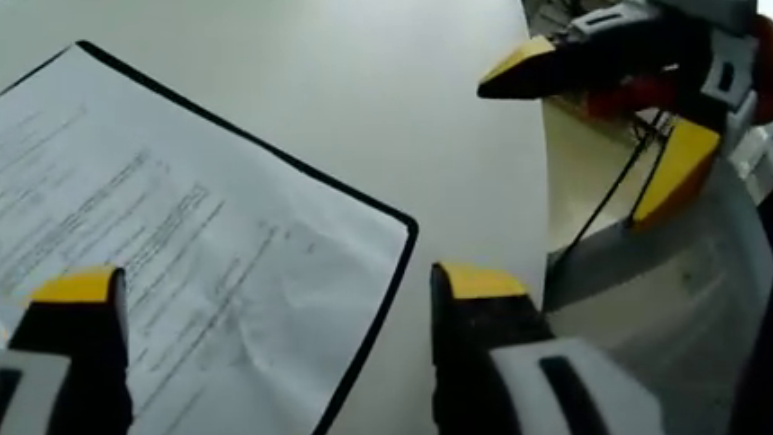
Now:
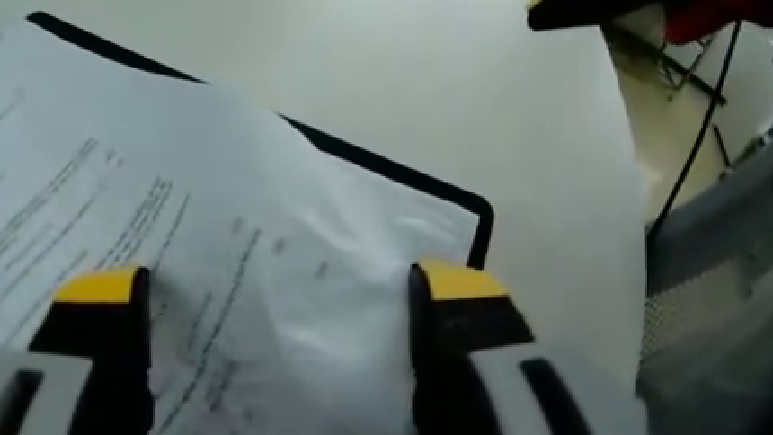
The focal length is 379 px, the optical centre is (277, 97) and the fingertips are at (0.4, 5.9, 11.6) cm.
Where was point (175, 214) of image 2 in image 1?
[212, 208]
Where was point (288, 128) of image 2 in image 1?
[289, 161]
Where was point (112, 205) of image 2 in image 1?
[161, 199]
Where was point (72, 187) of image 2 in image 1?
[130, 185]
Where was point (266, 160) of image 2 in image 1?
[278, 182]
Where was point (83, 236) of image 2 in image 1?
[140, 218]
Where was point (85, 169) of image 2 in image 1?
[140, 172]
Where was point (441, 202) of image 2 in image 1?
[387, 218]
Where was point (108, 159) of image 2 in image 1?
[158, 166]
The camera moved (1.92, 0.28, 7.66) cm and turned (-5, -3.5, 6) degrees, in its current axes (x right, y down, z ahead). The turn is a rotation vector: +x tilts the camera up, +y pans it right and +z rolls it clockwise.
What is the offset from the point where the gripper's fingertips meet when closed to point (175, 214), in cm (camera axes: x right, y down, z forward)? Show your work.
Match in image 1: (212, 208)
Lens distortion: small
With the camera's turn undone = (212, 208) rotated by (5, 3.5, -6) degrees = (247, 177)
Shift in x = 247 − 175 = 72 px
Pixels from centre = 247 − 277 = -30 px
Depth = (focal length × move right − pixels from centre × move ahead) / shift = (379 × 1.92 − (-30) × 7.66) / 72 = (727.68 − (-229.8)) / 72 = 957.48 / 72 = 13.3 cm
Right of the camera ≈ -3.8 cm
Down from the camera ≈ 4.4 cm
From the fingertips = (right, down, depth) − fingertips = (-3.8, 4.4, 13.3) − (0.4, 5.9, 11.6) = (-4.2, -1.5, 1.7) cm
Between the fingers? no
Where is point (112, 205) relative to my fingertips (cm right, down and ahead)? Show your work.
Match in image 1: (161, 199)
Lens distortion: too large to triangulate
Depth by eye ≈ 13.5 cm
Right of the camera ≈ -6.5 cm
Down from the camera ≈ 4.3 cm
From the fingertips = (right, down, depth) − fingertips = (-6.5, 4.3, 13.5) − (0.4, 5.9, 11.6) = (-6.9, -1.6, 1.9) cm
Between the fingers? no
